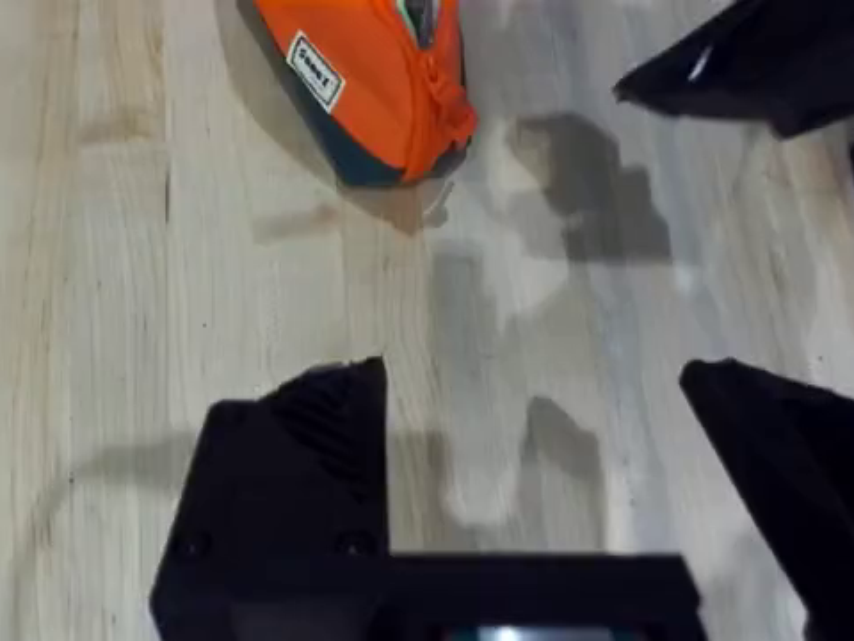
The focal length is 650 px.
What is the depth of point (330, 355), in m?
0.334
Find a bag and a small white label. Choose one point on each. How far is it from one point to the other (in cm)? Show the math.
Bag: pixel (372, 50), depth ~ 29.7 cm
Small white label: pixel (326, 82), depth ~ 32.5 cm
Offset across the image ~ 2.4 cm
Depth offset = 32.5 - 29.7 = 2.8 cm
Distance = sqrt(offset across the image**2 + depth offset**2) = sqrt(2.4**2 + 2.8**2) = 3.7 cm
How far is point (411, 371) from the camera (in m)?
0.337
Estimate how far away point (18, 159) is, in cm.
34.1
